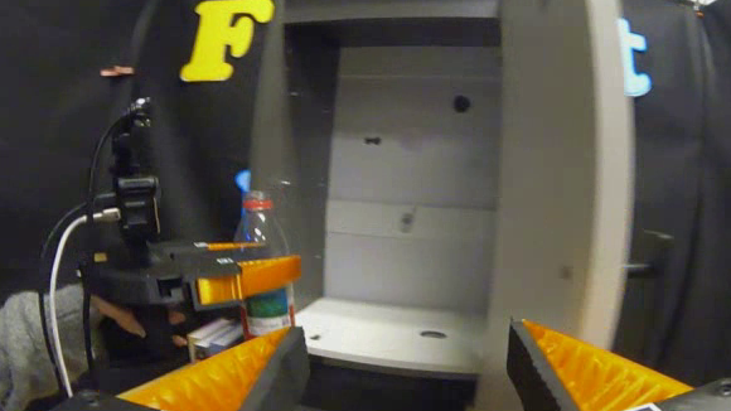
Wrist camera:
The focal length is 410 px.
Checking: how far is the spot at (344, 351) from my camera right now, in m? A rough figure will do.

0.58 m

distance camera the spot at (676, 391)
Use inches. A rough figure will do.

3 in

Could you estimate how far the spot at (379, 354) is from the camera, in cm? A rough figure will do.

57 cm

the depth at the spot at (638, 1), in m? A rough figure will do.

0.93 m

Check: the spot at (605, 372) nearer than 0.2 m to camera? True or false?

True

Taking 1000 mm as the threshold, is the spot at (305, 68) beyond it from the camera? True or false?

False

